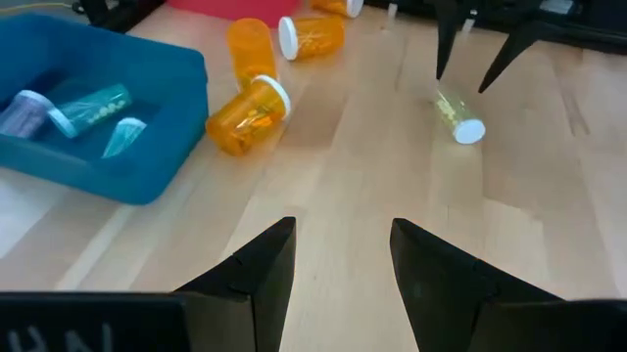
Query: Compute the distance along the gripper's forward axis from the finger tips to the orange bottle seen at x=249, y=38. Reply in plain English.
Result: Only counting the approach direction, the orange bottle seen at x=249, y=38 is forward of the fingertip plane by 212 mm.
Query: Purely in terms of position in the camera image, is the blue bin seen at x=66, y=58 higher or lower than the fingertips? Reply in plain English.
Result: The blue bin seen at x=66, y=58 is higher in the camera image.
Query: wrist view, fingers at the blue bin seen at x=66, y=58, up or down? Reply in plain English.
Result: For the fingers to point right at the blue bin, the wrist-cam view says move up.
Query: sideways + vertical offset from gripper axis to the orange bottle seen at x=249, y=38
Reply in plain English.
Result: The in-plane displacement from the gripper axis to the orange bottle seen at x=249, y=38 amounts to 71 mm to the left and 77 mm up.
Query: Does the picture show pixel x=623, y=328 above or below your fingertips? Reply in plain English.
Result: Pixel x=623, y=328 appears below the fingertips in the picture.
